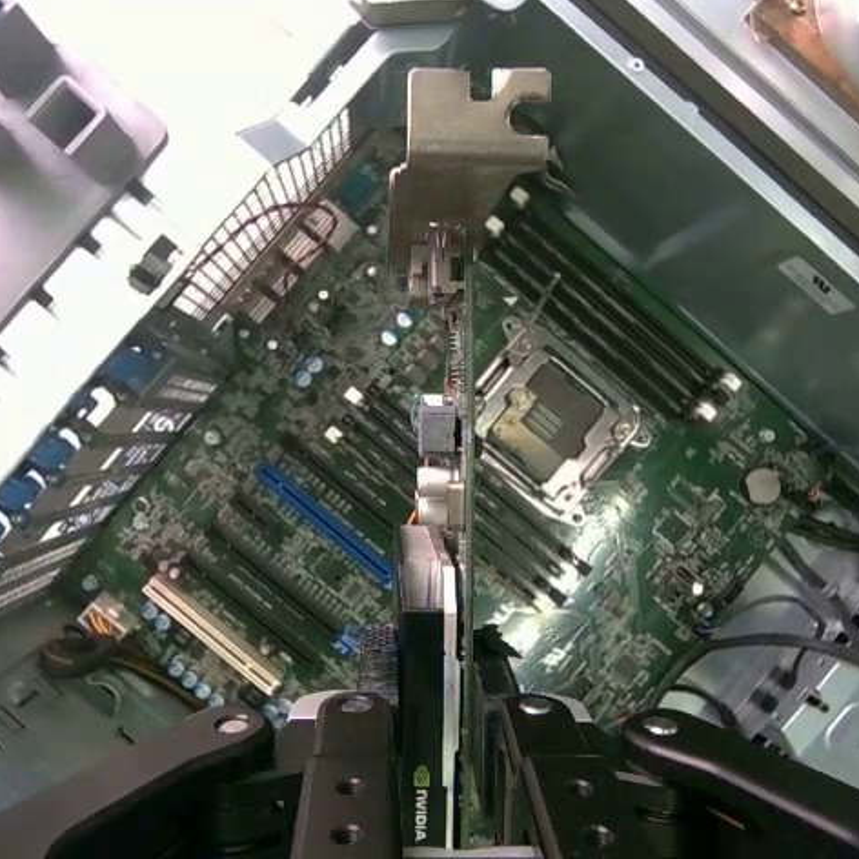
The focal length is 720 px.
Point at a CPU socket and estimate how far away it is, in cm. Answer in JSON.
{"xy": [552, 432], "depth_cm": 38.2}
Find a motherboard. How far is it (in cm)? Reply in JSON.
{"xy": [645, 475], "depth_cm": 38.6}
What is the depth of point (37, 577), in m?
0.336
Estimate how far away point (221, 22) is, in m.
0.398
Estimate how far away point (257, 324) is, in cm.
37.2
